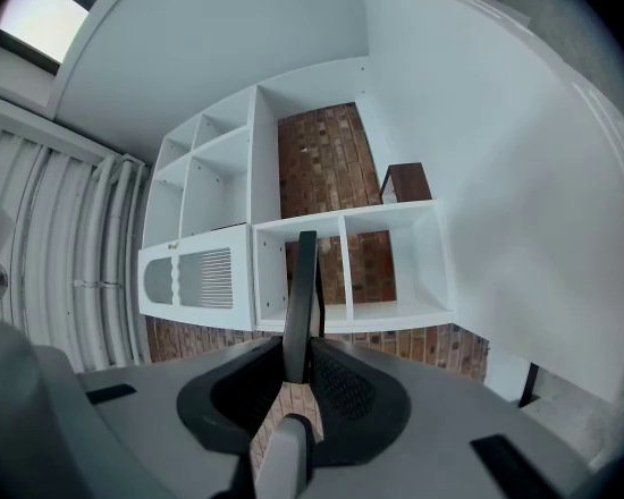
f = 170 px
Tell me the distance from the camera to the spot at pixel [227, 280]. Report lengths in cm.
46 centimeters
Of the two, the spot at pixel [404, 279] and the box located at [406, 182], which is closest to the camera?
The box located at [406, 182]
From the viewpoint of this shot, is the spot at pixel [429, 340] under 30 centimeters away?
No
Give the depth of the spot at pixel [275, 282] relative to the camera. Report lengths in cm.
55 centimeters
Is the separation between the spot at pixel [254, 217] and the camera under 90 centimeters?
Yes
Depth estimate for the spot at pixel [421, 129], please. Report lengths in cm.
37 centimeters
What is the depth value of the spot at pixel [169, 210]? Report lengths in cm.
74 centimeters
